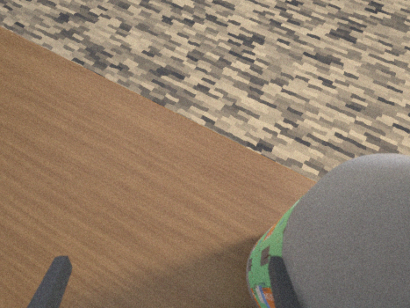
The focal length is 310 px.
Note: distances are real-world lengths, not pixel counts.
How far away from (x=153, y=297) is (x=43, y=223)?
103mm

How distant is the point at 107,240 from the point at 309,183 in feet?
0.537

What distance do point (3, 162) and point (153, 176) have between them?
0.425 feet

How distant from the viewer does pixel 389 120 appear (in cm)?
114.4

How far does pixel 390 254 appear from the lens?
69 mm

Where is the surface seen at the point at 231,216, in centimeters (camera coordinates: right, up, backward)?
(2.0, -4.8, -23.7)

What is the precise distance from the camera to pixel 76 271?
22.3 cm

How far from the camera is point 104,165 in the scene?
25.6 centimetres

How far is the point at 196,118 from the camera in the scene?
1.158m

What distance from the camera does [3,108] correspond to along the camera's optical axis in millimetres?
280

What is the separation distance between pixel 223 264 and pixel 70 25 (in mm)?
1451

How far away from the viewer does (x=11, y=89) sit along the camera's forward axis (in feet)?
0.945

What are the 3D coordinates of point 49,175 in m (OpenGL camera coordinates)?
(-0.129, -0.018, -0.253)

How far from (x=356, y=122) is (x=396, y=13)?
0.614 metres

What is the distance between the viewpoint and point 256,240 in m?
0.230

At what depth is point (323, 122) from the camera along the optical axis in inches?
45.07

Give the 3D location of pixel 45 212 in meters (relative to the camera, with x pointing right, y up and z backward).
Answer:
(-0.126, -0.046, -0.240)
